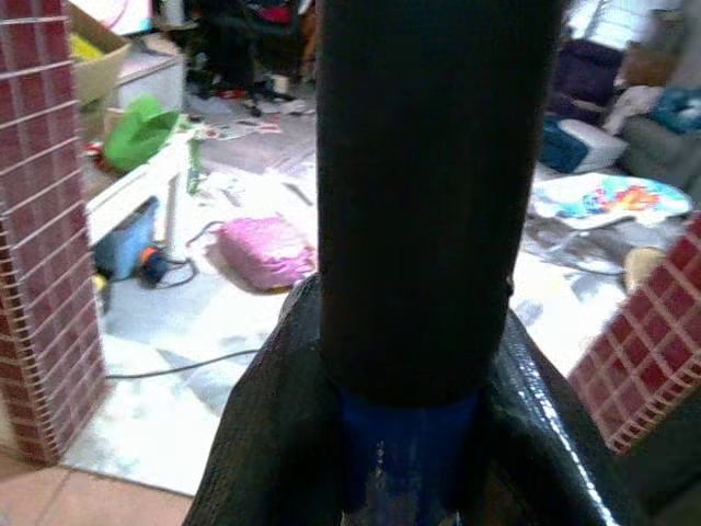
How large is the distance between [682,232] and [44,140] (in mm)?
871

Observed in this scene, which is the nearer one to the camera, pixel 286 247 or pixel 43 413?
pixel 43 413

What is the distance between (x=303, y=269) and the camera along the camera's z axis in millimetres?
1341

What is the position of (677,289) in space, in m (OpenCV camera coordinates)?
(0.463, 0.046, 0.620)

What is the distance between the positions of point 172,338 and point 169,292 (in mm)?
173

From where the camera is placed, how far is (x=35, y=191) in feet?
1.844

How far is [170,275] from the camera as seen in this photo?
4.189ft

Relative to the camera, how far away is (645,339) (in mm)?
656

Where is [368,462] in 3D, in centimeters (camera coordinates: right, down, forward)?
(0.3, 2.8, 6.1)

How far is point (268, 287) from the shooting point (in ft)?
4.262

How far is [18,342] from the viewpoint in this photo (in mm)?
617

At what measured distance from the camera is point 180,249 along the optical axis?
1287 millimetres

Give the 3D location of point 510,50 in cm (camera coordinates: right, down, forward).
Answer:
(2.2, -2.7, 5.9)

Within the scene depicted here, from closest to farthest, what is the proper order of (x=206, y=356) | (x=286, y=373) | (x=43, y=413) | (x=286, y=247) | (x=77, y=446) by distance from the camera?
(x=286, y=373) → (x=43, y=413) → (x=77, y=446) → (x=206, y=356) → (x=286, y=247)

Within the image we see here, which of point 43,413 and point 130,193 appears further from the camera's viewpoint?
point 130,193

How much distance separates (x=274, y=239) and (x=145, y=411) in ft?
1.881

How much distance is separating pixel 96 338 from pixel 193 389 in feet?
0.825

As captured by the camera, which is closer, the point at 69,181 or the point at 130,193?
the point at 69,181

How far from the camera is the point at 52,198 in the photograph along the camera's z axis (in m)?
0.595

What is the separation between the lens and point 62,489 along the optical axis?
0.791 meters

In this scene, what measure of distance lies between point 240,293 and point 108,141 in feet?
1.669

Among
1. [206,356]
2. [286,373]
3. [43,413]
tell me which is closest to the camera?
[286,373]

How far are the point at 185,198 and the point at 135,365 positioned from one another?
45.2 centimetres
